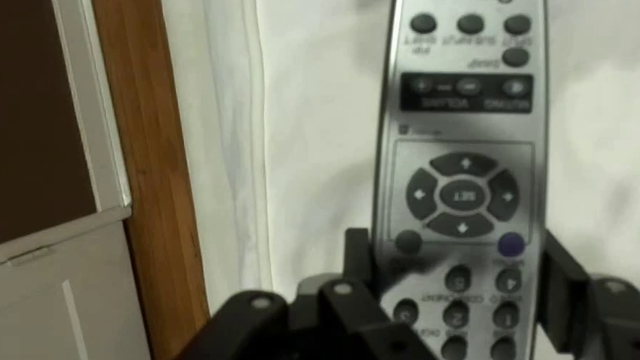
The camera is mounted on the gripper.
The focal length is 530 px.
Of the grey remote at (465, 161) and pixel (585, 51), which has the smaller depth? the grey remote at (465, 161)
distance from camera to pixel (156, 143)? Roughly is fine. approx. 162 cm
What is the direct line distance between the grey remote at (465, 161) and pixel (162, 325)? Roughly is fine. approx. 189 cm
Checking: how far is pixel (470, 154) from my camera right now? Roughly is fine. approx. 14 cm
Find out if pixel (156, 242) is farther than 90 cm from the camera yes
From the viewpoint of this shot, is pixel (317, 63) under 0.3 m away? yes
